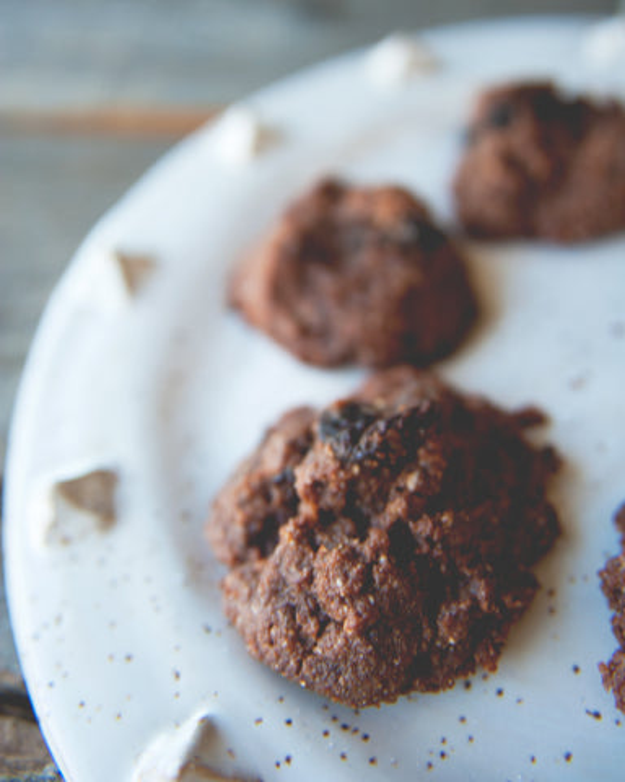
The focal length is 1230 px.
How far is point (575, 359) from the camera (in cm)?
24.3
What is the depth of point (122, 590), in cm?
21.8
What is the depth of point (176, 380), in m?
0.250
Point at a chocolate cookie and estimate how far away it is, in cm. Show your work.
Position in the image: (386, 540)
Edges: (243, 637), (542, 419)
Span in pixels = √((542 - 243)² + (637 - 419)²) = 370 px
Actual span ≈ 6.2 cm
Distance from the camera = focal length × actual span / span in pixels = 1230 × 6.2 / 370 = 20.6 cm
